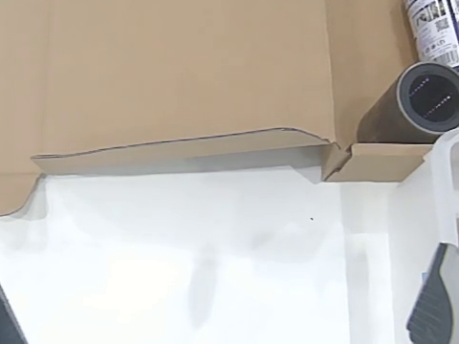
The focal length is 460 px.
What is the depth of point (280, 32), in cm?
30.5
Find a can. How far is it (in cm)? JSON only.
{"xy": [443, 13], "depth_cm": 33.0}
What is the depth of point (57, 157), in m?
0.295
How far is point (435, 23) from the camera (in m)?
0.332
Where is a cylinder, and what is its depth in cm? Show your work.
Position in the image: (423, 98)
Endpoints: (414, 65), (414, 144)
Size in the image = 144 - 65 = 79 px
Physical size ≈ 5.1 cm
Depth = focal length · physical size / size in the image = 460 · 5.1 / 79 = 29.7 cm
